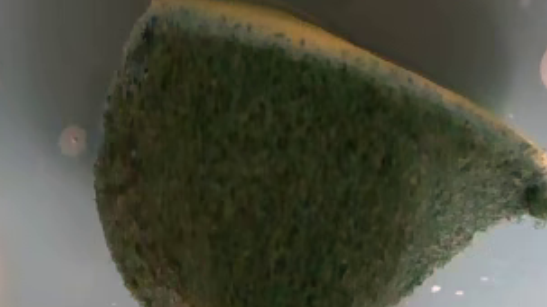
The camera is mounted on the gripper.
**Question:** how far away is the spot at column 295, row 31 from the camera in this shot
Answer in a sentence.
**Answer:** The estimated depth of the spot at column 295, row 31 from the camera is 8.4 centimeters.

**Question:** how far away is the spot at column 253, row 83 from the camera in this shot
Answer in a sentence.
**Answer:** The estimated depth of the spot at column 253, row 83 from the camera is 8.0 centimeters.

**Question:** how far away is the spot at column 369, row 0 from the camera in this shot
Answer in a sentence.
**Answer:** The estimated depth of the spot at column 369, row 0 from the camera is 9.6 centimeters.

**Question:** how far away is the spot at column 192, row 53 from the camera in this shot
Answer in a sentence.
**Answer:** The estimated depth of the spot at column 192, row 53 from the camera is 8.2 centimeters.

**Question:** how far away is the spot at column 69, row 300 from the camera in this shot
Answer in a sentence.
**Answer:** The estimated depth of the spot at column 69, row 300 from the camera is 11.1 centimeters.

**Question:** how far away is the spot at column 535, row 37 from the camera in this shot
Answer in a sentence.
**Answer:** The estimated depth of the spot at column 535, row 37 from the camera is 10.0 centimeters.

